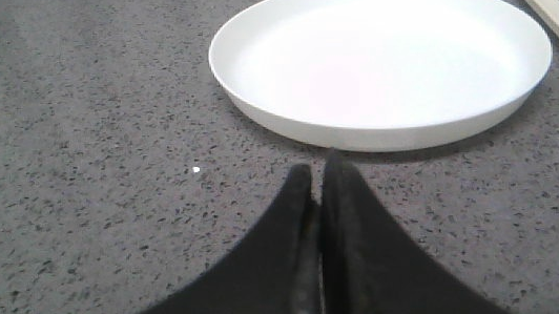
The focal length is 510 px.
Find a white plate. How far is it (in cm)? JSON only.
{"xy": [380, 60], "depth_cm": 30.6}
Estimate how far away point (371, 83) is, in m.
0.28
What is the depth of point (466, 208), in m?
0.20
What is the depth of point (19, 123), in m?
0.27
